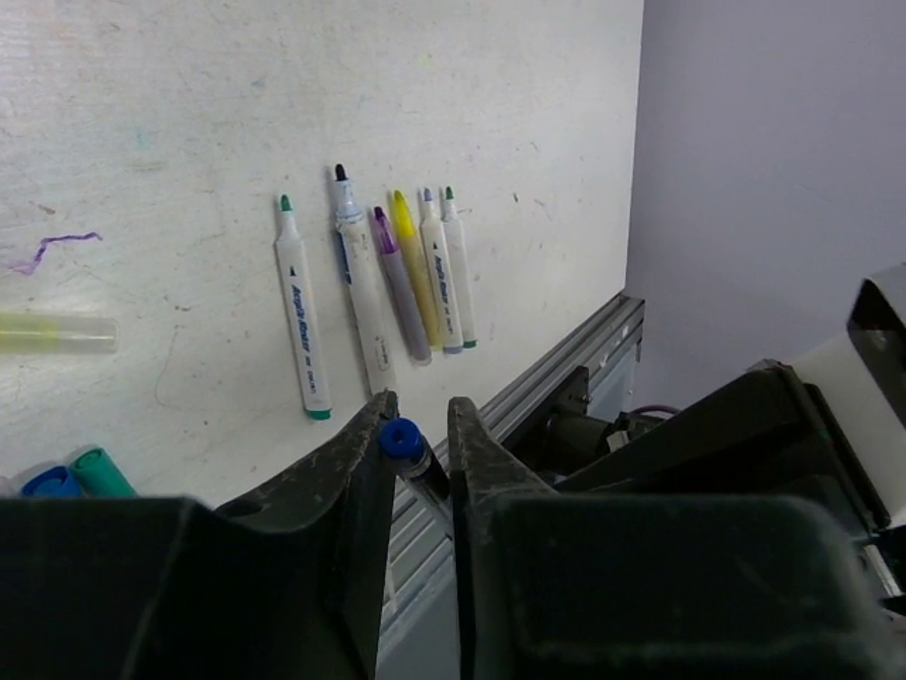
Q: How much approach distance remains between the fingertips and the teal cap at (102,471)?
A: 0.7 cm
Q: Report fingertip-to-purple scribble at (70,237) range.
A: 13.3 cm
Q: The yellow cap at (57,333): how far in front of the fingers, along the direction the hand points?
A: 3.7 cm
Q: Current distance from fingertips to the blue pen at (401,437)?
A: 3.0 cm
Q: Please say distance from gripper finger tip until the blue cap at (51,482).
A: 13.5 cm
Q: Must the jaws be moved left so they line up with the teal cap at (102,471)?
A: Yes
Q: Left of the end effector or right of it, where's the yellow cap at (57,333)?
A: Left
